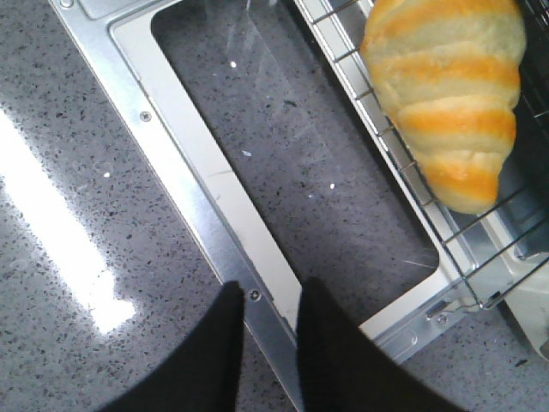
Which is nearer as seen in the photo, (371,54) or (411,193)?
(371,54)

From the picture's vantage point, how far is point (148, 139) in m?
0.244

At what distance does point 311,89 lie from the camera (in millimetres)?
308

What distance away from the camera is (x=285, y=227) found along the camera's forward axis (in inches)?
11.47

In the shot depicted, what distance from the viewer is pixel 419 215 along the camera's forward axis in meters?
0.281

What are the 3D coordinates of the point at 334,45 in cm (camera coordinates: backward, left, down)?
(-27.8, -4.1, -9.9)

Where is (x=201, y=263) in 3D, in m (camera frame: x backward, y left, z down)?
(-0.277, 0.046, 0.045)

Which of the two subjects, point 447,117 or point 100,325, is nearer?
point 447,117

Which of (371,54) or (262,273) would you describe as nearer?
(371,54)

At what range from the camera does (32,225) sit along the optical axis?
0.253 meters

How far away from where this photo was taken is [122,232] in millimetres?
266

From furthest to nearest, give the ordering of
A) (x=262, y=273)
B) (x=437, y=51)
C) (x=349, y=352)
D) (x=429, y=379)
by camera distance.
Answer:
(x=429, y=379)
(x=262, y=273)
(x=437, y=51)
(x=349, y=352)

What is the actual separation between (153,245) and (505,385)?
28.2 cm

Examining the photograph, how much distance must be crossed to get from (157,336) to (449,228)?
200 millimetres

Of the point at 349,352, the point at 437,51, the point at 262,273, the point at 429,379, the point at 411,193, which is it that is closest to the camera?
the point at 349,352

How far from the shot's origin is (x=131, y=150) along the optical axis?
273mm

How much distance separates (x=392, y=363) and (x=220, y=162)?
197 millimetres

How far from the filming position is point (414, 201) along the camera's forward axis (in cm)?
28.1

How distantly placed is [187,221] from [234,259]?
0.120 feet

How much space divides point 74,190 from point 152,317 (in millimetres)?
92

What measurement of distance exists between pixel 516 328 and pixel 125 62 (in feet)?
1.112

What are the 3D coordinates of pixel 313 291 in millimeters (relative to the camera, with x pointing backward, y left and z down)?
(-104, -10, 23)

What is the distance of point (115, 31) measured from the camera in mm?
246
